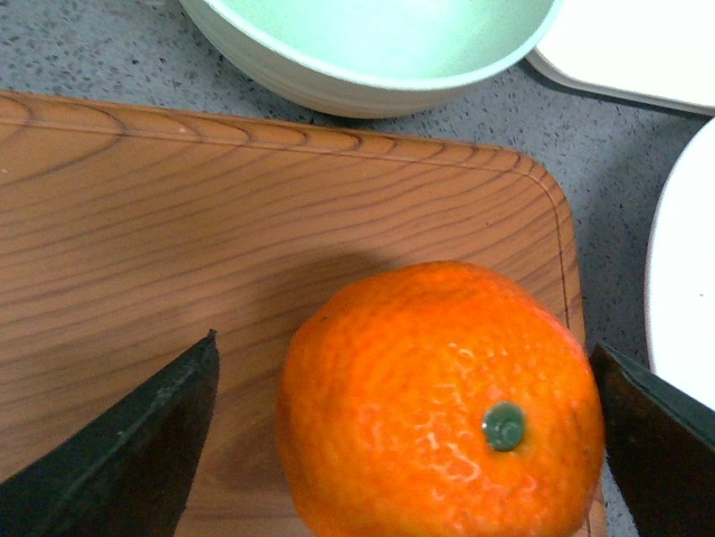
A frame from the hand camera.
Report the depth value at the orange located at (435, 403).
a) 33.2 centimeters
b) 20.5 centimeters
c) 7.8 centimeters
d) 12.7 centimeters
c
